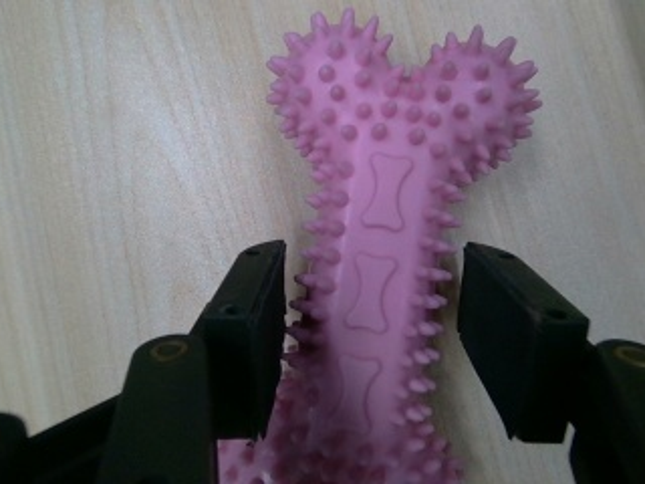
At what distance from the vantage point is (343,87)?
0.079 meters

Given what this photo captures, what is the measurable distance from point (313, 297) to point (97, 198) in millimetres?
79

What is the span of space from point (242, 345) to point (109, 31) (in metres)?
0.106

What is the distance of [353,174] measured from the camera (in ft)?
0.259

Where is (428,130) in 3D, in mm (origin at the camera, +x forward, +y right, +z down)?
(78, 19, -20)

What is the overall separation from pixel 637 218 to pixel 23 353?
0.171 metres

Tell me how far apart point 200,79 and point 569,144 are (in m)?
0.101

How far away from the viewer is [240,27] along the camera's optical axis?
12.1 centimetres

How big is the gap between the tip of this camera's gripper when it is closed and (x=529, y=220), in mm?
46

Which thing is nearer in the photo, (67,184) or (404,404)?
(404,404)

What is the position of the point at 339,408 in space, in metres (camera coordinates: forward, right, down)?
(0.076, 0.003, 0.029)

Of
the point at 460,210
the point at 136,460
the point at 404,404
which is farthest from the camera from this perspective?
the point at 460,210

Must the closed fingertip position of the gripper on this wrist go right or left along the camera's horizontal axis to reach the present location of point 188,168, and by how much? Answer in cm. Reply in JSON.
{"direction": "left", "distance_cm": 4.8}

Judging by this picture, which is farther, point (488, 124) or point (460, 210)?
point (460, 210)

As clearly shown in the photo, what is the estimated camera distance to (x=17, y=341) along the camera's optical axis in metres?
0.124

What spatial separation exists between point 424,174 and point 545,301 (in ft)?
0.095

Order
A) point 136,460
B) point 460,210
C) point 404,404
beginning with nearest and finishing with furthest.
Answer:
point 136,460
point 404,404
point 460,210

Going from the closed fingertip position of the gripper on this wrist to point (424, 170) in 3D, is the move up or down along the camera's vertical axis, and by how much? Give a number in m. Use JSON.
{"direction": "up", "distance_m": 0.019}

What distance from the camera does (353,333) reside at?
76mm

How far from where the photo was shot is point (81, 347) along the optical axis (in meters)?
0.123

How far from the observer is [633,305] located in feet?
0.368

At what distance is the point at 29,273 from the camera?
4.89 inches

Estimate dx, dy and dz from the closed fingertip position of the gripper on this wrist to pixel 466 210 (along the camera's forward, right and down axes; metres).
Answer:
(0.004, 0.028, -0.015)

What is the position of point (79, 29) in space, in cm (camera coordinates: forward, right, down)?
(12.5, -6.9, -6.0)

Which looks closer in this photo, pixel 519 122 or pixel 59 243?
pixel 519 122

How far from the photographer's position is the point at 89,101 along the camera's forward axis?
0.407 feet

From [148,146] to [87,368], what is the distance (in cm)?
6.4
